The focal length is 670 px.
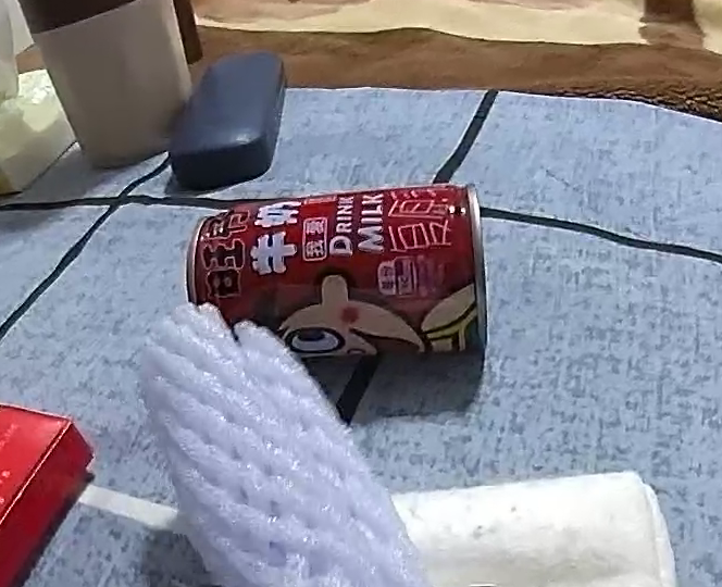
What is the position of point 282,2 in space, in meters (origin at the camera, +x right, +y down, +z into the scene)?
(-0.096, -0.384, 0.815)

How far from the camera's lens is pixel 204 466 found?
11.9 cm

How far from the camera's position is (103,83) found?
0.348 metres

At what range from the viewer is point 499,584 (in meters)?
0.129

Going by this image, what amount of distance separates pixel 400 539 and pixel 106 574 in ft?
0.323

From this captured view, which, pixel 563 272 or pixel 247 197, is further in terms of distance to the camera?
pixel 247 197

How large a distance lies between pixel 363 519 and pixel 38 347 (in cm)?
19.1

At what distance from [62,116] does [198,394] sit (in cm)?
35.3

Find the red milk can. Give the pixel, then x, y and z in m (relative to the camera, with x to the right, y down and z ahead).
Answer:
(341, 258), at (-0.005, -0.010, 0.187)

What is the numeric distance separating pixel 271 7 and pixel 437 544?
800 mm

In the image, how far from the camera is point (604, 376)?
192 millimetres

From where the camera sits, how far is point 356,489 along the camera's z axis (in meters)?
0.117

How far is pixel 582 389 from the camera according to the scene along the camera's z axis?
0.189 m

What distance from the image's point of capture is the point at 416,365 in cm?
20.8

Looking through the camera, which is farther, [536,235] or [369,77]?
[369,77]

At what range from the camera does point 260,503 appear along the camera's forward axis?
0.363ft

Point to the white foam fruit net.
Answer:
[309,546]

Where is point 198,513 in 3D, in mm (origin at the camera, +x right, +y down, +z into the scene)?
(-30, 39, 115)

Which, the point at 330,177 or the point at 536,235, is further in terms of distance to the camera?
the point at 330,177
